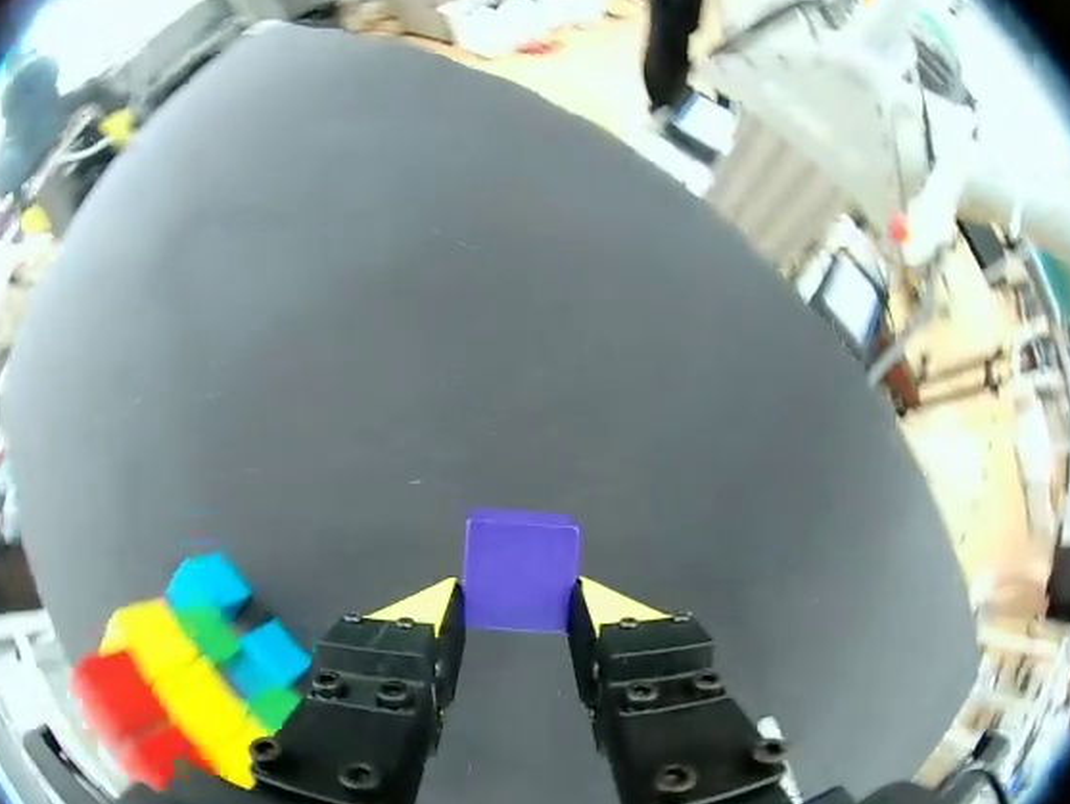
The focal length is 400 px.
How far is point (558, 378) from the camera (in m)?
0.177
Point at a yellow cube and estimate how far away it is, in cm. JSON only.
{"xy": [221, 709], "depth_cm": 9.8}
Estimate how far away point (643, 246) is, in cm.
18.4
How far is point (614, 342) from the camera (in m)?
0.178
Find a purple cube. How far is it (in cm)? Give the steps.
Location: (520, 555)
Opposite edges: (463, 567), (576, 575)
Span in pixels = √((576 - 463)² + (575 - 567)²) = 113 px
True span ≈ 3.2 cm
Distance = focal length × true span / span in pixels = 400 × 3.2 / 113 = 11.3 cm
